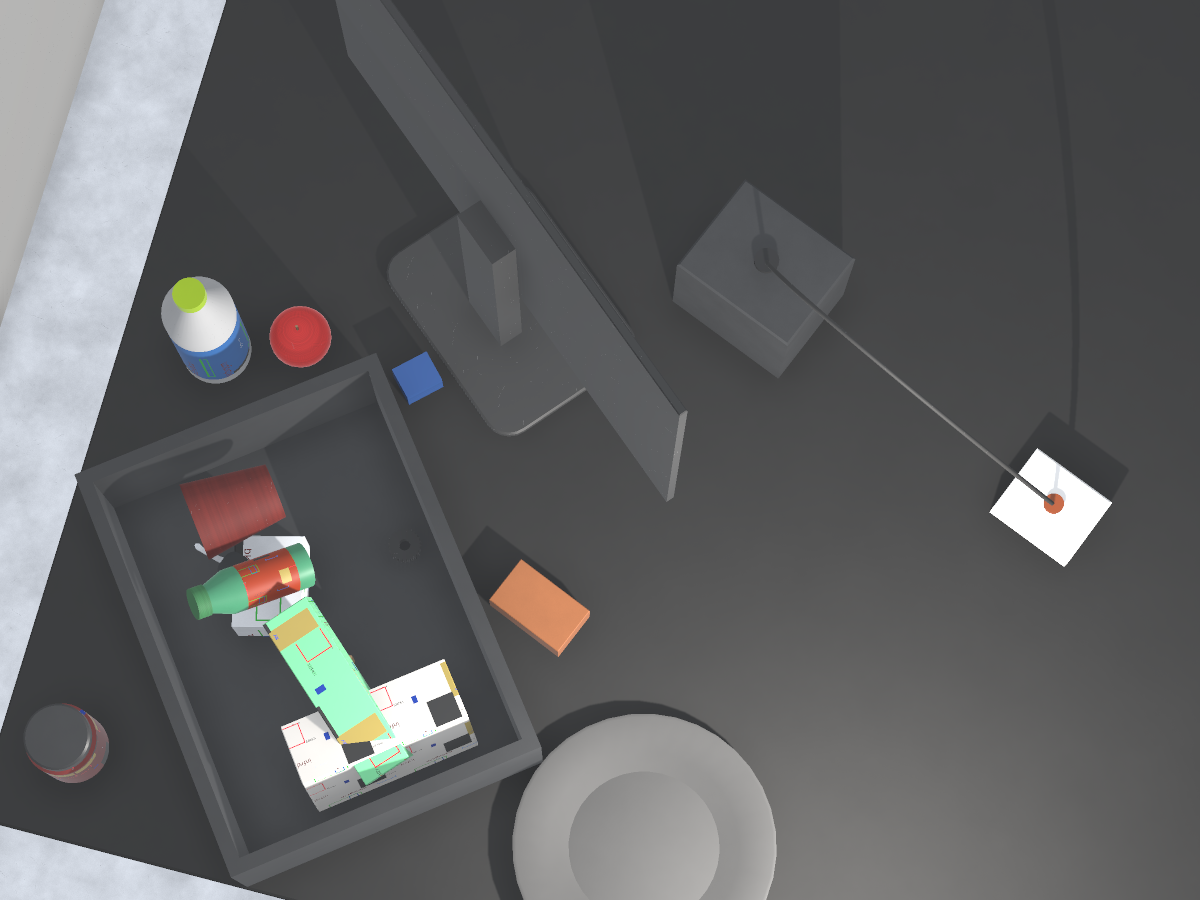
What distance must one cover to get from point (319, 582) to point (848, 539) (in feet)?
1.677

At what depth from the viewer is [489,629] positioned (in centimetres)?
244.1

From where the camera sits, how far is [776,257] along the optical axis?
2.516 metres

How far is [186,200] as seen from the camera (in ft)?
8.724

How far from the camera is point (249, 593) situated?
245.2 centimetres

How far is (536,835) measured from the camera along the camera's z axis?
2503 millimetres

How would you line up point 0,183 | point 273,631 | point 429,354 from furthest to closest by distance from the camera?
point 0,183
point 429,354
point 273,631

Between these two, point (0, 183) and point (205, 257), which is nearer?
point (205, 257)

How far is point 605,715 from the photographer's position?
254.5cm

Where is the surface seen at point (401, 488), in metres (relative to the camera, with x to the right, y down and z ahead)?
(-0.192, 0.037, 2.591)

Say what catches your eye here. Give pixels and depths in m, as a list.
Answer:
- block (417, 378): 2.589 m
- bottle (206, 329): 2.471 m

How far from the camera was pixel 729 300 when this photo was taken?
8.239 feet

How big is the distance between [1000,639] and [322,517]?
662mm

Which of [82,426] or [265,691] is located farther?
[82,426]

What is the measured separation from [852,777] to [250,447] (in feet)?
2.154

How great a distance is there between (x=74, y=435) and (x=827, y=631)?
1.091 m

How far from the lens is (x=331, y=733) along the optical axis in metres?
2.443

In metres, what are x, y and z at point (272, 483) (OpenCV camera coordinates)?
(-0.304, 0.031, 2.483)
